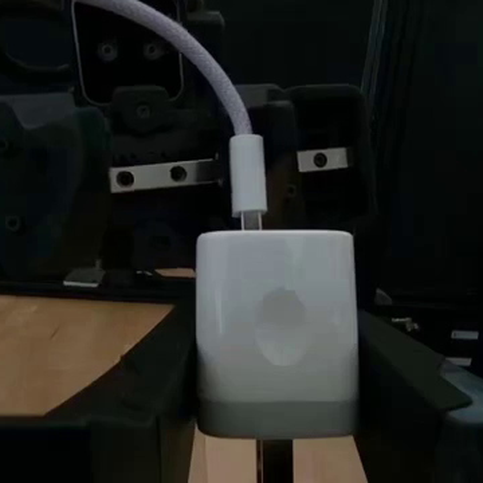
the white charger block range from camera: 83 mm
width of the white charger block in scene: 31 mm
